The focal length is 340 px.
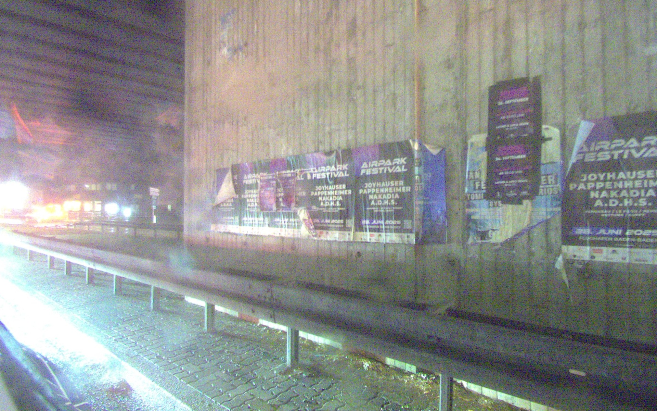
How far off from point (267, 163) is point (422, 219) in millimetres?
1881

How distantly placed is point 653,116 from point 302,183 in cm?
263

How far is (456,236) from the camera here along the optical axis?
260 centimetres

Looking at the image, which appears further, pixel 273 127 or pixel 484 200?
pixel 273 127

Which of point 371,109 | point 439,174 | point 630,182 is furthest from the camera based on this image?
point 371,109

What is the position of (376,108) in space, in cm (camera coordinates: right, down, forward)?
(47, -82, 301)

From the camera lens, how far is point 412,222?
2.75m

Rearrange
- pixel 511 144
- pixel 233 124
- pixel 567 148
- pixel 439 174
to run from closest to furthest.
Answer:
pixel 567 148
pixel 511 144
pixel 439 174
pixel 233 124

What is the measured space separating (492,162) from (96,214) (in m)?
67.6

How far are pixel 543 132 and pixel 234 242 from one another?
3.39 meters

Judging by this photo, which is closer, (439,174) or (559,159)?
(559,159)

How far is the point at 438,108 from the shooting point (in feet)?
8.84

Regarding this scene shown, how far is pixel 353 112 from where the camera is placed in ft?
10.3

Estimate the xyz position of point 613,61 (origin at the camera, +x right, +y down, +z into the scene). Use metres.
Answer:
(1.70, -0.82, 2.00)

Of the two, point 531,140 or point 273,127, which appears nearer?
point 531,140

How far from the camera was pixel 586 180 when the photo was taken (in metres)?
2.08

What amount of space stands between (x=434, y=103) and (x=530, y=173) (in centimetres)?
90

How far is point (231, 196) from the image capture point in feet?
14.1

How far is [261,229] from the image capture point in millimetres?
3921

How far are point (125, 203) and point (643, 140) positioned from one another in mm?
64137

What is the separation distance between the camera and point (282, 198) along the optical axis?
3741 millimetres

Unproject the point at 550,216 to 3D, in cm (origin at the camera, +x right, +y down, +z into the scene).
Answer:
(146, 8, 219)

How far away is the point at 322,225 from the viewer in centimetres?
337
